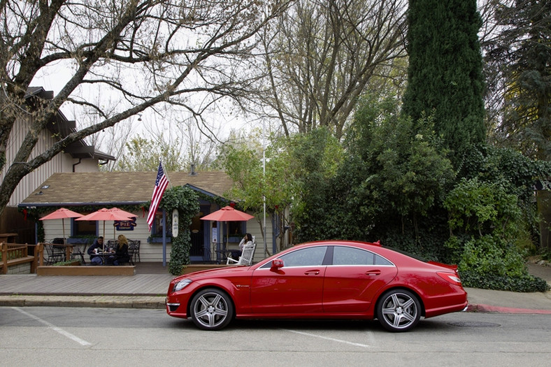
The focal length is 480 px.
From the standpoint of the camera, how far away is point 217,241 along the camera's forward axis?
18.4 meters

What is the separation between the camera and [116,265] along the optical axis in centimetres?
1516

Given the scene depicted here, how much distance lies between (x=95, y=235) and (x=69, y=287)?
723 centimetres

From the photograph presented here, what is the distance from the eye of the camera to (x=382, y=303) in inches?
295

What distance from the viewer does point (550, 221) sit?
19.5 metres

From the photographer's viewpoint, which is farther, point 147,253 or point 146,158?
point 146,158

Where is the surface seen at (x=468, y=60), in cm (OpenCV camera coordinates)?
(578, -369, 1438)

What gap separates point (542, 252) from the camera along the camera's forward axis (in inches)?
745

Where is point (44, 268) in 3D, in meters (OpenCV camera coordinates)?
(-6.97, 2.55, 14.46)

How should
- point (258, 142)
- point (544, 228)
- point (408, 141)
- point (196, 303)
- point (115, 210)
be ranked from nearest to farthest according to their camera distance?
point (196, 303) < point (408, 141) < point (115, 210) < point (544, 228) < point (258, 142)

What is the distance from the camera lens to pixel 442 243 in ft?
45.6

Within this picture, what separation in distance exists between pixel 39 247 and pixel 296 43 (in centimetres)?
1459

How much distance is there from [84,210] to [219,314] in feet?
42.7

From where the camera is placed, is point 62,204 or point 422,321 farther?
point 62,204

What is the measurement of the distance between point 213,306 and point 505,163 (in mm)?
9960

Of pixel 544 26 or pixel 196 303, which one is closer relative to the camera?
pixel 196 303

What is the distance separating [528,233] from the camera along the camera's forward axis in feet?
51.8

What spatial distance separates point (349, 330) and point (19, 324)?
5759 mm

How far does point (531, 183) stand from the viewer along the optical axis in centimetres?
1360

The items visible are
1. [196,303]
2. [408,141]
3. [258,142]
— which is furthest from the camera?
[258,142]

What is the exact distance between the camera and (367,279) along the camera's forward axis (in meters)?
7.53

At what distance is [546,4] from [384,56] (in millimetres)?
6809

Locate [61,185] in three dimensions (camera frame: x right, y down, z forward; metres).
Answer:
(-9.08, 0.09, 20.39)
